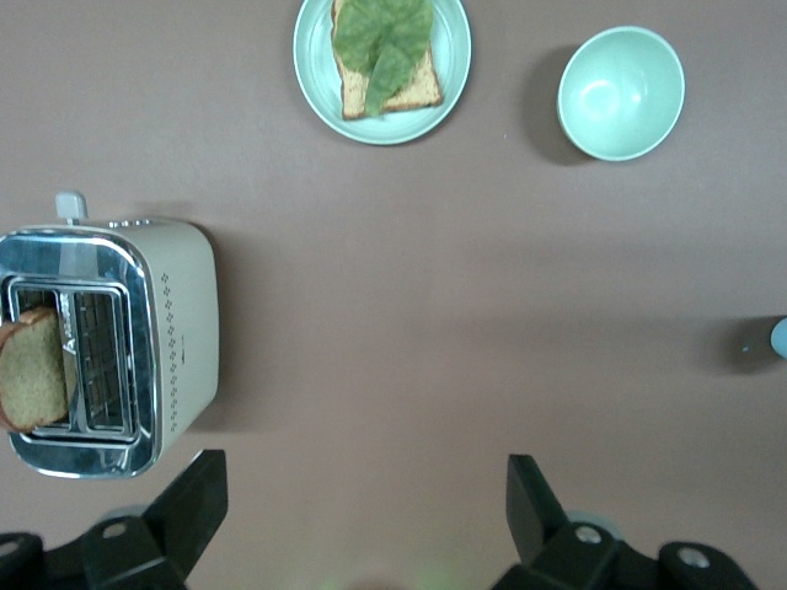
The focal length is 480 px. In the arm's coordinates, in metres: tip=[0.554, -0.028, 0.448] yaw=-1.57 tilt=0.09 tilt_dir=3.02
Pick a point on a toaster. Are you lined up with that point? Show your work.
Toaster: at (129, 285)
Where the gripper would land: (392, 288)
Offset right in the picture: about -0.234 m
Offset up in the picture: about 0.034 m
Picture right, in the arm's axes = (cos(yaw), sin(yaw)) = (cos(-1.57), sin(-1.57)) = (0.001, -1.000)
Picture up, in the arm's axes = (-sin(yaw), cos(yaw)) = (1.000, 0.001)
Move = offset right * picture right + offset up * picture up = -0.234 * (0.001, -1.000) + 0.034 * (1.000, 0.001) = (0.034, 0.234) m
New position = tip + move = (0.554, -0.028) + (0.034, 0.234) = (0.588, 0.206) m
Length of the move = sqrt(0.034^2 + 0.234^2) = 0.236 m
Lined up (within 0.02 m)? 0.236 >= 0.02, so no
